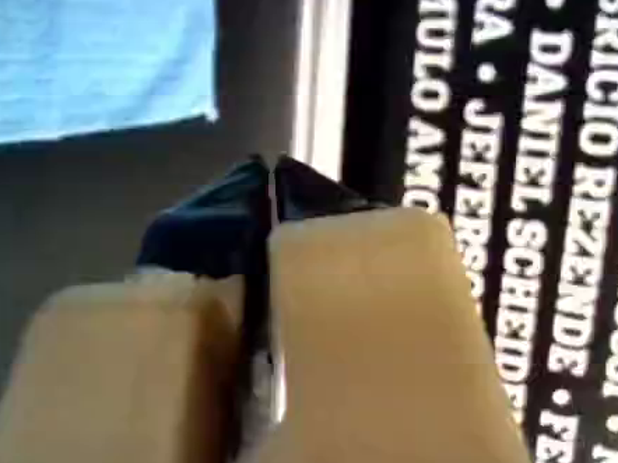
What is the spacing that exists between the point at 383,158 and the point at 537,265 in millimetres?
152

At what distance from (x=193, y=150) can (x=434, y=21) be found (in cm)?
23.0

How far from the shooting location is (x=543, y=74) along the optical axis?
53.3 cm

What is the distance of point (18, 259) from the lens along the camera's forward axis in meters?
0.369

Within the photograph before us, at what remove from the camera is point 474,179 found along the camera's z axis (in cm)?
57.1

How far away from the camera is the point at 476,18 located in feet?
1.800

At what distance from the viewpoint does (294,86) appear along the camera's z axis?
53.0cm

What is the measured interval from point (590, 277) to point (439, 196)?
5.30 inches

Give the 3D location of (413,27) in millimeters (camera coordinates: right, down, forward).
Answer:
(82, -161, 573)

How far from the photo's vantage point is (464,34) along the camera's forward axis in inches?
21.84

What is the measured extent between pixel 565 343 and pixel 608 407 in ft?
0.201

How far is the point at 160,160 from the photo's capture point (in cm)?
43.4

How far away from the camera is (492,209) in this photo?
0.569m

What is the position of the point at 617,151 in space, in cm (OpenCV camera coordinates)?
(22.5, -5.9, 51.7)

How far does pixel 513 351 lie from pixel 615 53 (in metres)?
0.244

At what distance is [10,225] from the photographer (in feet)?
1.195

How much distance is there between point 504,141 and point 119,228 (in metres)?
0.300

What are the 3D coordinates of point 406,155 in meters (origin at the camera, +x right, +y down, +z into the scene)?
(0.080, -0.062, 0.594)
